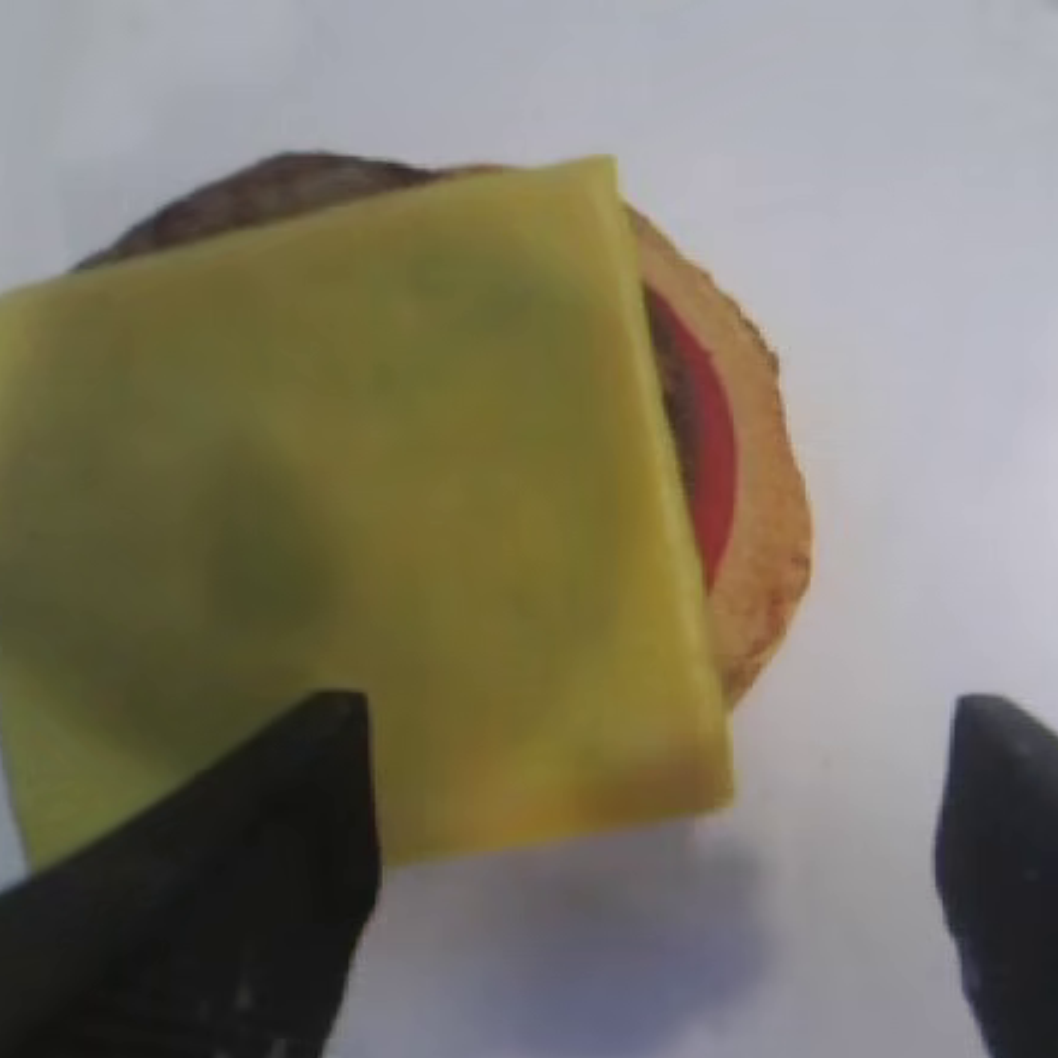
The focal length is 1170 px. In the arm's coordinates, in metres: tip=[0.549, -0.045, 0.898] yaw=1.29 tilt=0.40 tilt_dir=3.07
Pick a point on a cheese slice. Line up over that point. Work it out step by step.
Cheese slice: pixel (349, 446)
Where the gripper would land: (672, 749)
Offset right in the image ≈ -0.041 m
Offset up in the image ≈ 0.037 m
Image right, in the arm's axes = (cos(yaw), sin(yaw)) = (cos(1.29), sin(1.29)) = (0.277, 0.961)
Image up, in the arm's axes = (-sin(yaw), cos(yaw)) = (-0.961, 0.277)
Move = offset right × image right + offset up × image up = -0.041 × (0.277, 0.961) + 0.037 × (-0.961, 0.277) = (-0.047, -0.029) m
New position = tip + move = (0.549, -0.045) + (-0.047, -0.029) = (0.502, -0.074) m
Length of the move = √((-0.047)² + (-0.029)²) = 0.055 m
Lined up before the move (within 0.02 m)? 0.055 ≥ 0.02, so no
